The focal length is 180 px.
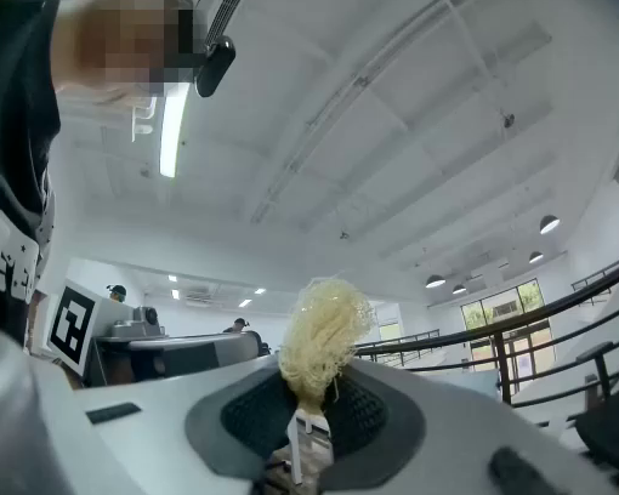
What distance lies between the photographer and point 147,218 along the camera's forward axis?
2442 mm

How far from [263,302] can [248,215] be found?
3.983 metres

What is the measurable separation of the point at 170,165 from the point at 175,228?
4.446 feet

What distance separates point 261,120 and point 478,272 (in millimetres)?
7658

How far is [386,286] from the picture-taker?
5.496 metres

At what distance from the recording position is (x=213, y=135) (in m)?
2.081

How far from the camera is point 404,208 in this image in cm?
383.8

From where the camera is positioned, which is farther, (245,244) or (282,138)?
(245,244)

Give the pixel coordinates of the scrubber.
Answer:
[324,325]

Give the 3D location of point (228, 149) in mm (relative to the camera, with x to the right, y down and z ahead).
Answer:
(-1129, -1388, 2315)

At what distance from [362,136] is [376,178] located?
101.7 centimetres

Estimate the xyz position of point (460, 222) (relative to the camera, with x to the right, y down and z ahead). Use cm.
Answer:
(413.0, -75.2, 415.4)

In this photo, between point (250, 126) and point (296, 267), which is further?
point (296, 267)

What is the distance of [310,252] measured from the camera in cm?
419.5

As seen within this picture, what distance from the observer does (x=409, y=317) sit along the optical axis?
19.578 ft

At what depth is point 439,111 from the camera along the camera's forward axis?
76.92 inches

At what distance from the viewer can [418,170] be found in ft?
10.277

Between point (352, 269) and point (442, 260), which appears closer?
point (352, 269)
